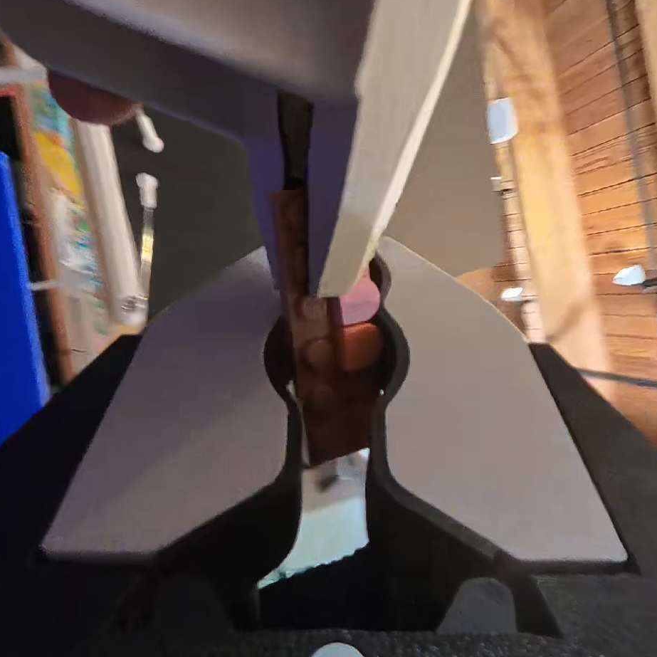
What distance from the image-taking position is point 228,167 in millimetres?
430

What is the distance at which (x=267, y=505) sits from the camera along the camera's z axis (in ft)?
0.24

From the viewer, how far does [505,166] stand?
4.17 meters

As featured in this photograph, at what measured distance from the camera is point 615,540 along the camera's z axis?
68 mm

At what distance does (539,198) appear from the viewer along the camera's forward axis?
349.8 cm

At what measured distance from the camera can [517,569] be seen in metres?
0.07

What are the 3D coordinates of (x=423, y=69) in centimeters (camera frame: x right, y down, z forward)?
(1.3, -3.5, 7.4)

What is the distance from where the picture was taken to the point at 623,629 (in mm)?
60

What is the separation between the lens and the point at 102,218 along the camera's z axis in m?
0.39

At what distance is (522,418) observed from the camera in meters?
0.08

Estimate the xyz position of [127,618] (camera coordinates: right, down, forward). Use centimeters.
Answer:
(-2.1, 2.9, 6.3)
